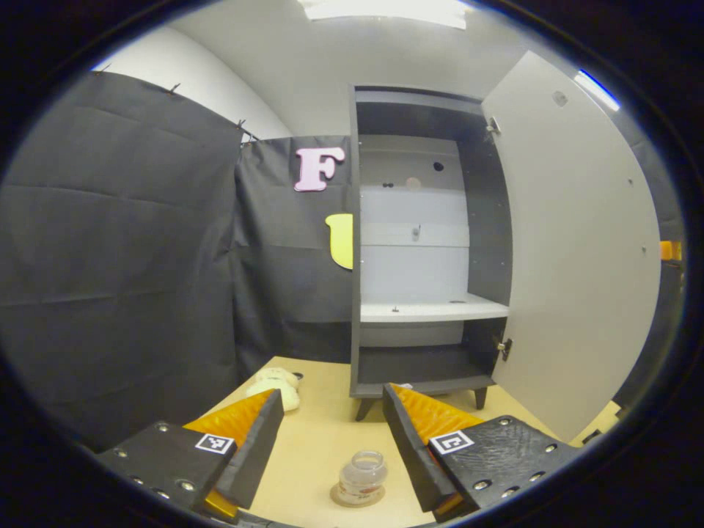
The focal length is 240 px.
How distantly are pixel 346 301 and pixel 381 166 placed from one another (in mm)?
190

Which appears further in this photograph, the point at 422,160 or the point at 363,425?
the point at 422,160

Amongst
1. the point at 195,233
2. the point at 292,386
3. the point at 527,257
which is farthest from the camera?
the point at 195,233

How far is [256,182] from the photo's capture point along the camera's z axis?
0.34m

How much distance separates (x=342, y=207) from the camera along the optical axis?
348 millimetres

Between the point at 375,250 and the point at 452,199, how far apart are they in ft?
0.33

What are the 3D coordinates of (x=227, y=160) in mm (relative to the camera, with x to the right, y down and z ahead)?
(-207, -205, 324)

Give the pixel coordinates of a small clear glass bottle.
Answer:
(362, 475)

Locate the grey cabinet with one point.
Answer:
[360,295]

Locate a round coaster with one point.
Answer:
[343, 501]

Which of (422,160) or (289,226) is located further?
(289,226)

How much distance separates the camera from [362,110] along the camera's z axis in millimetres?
163

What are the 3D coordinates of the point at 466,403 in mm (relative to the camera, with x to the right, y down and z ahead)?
(107, 139, 156)

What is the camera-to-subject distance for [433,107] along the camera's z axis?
0.15 metres

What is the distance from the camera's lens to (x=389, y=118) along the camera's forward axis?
7.02 inches

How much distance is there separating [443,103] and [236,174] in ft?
1.11

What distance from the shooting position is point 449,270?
209 mm

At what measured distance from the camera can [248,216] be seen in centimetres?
32.4

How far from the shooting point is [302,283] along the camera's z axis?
0.995 ft

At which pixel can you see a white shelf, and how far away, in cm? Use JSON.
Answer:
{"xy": [435, 309], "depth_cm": 14.5}

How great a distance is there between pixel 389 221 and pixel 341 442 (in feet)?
0.69
